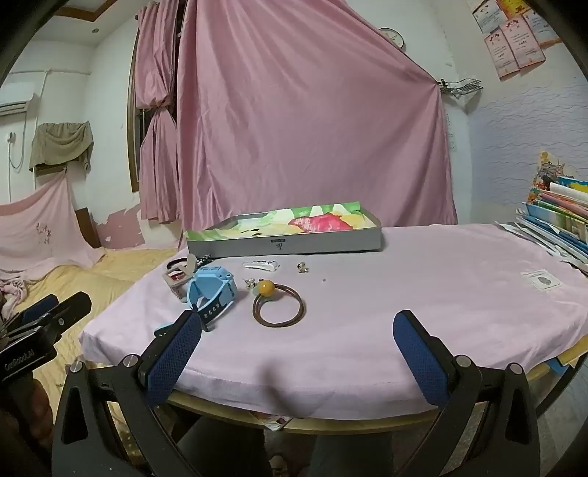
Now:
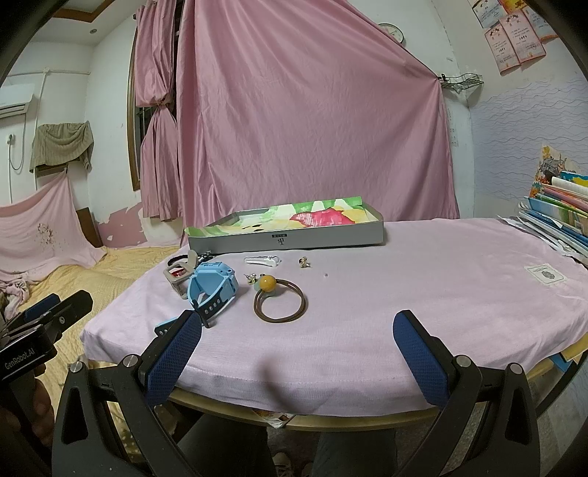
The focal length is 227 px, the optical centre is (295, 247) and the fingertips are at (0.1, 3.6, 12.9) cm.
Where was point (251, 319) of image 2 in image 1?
[250, 323]
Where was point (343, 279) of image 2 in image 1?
[341, 284]
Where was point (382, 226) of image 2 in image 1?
[379, 232]
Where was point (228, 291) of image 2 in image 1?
[227, 295]
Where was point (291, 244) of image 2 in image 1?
[289, 249]
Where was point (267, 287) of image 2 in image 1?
[266, 292]
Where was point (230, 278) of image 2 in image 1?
[229, 283]
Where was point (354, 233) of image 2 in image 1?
[352, 239]
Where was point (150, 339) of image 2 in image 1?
[149, 341]
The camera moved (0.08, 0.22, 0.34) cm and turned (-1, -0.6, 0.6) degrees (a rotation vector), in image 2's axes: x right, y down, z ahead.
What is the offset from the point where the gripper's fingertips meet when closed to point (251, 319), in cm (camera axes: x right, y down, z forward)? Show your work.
In image 1: (250, 323)
Lens distortion: small
With the camera's turn undone = (250, 323) rotated by (1, 0.6, -0.6) degrees = (253, 319)
Disparity in x = 253 - 251 = 2 px, too small to triangulate
Depth ≈ 20.5 cm
Right of the camera ≈ -4.2 cm
Down from the camera ≈ 6.9 cm
From the fingertips = (right, down, depth) - fingertips = (-4.2, 6.9, 20.5) - (0.1, 3.6, 12.9) = (-4.3, 3.3, 7.6) cm
If I closed now, would that point be between the fingertips? no
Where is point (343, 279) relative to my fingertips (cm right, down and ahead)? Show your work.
In image 1: (341, 284)
Lens distortion: small
With the camera's turn undone = (341, 284) rotated by (1, 0.6, -0.6) degrees = (344, 280)
Disparity in x = 344 - 343 = 1 px, too small to triangulate
Depth ≈ 26.0 cm
Right of the camera = (x - centre x) * depth / focal length = (343 - 295) * 26.0 / 227 = 5.5 cm
Down from the camera = (y - centre y) * depth / focal length = (279 - 247) * 26.0 / 227 = 3.7 cm
From the fingertips = (right, down, depth) - fingertips = (5.5, 3.7, 26.0) - (0.1, 3.6, 12.9) = (5.4, 0.1, 13.1) cm
If I closed now, would that point be between the fingertips? no
